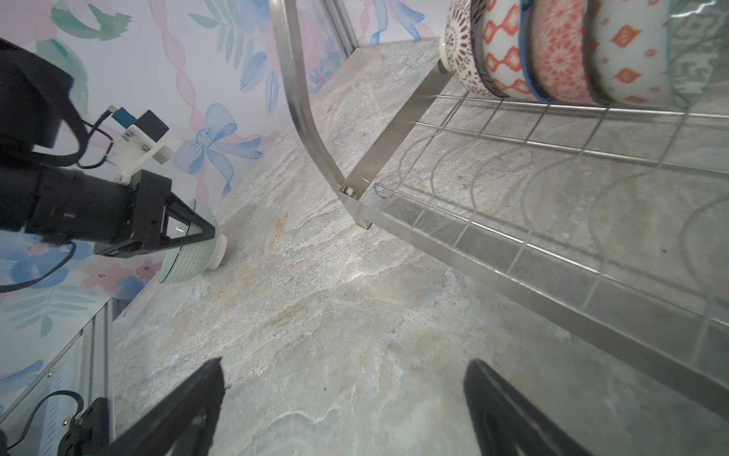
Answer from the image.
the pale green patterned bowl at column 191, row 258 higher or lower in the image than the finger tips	higher
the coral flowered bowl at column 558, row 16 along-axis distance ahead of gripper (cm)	14.4
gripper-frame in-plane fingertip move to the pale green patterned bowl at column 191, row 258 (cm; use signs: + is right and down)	[-19.9, 9.8]
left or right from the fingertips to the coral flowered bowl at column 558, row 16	right
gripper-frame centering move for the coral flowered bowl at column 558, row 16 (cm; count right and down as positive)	[14.2, -12.8]
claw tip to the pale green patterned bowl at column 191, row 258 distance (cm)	31.6
